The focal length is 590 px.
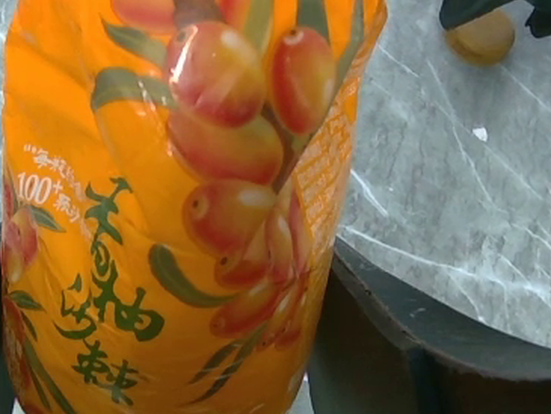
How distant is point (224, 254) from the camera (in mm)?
78

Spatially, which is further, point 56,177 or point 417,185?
point 417,185

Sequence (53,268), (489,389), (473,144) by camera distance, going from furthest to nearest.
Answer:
(473,144) → (53,268) → (489,389)

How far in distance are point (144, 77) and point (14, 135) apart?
0.089 feet

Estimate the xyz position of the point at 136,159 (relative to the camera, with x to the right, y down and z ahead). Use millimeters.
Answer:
(-17, -6, 69)

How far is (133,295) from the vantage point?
7.8 cm

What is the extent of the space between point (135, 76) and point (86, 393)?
50mm

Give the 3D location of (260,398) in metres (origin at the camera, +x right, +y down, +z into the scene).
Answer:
(-0.003, 0.031, 0.100)

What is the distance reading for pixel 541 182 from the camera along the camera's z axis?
1.179 ft

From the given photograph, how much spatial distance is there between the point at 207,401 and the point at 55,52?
0.185ft

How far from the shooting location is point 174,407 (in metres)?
0.091

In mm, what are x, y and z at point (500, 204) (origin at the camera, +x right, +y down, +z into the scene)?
(124, -2, 350)

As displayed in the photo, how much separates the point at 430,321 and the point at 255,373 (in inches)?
1.09

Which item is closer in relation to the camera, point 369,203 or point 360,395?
point 360,395

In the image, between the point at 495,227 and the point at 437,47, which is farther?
the point at 437,47

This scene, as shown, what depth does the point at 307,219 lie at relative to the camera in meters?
0.086

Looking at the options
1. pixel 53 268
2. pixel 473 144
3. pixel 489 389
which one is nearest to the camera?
pixel 489 389

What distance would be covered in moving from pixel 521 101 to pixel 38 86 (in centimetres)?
35.5

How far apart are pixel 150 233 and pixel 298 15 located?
0.105 ft

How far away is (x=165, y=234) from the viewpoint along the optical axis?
0.074 metres

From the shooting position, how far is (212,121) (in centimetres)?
6.8

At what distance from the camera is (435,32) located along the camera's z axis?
0.384 meters

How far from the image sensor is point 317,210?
0.289ft
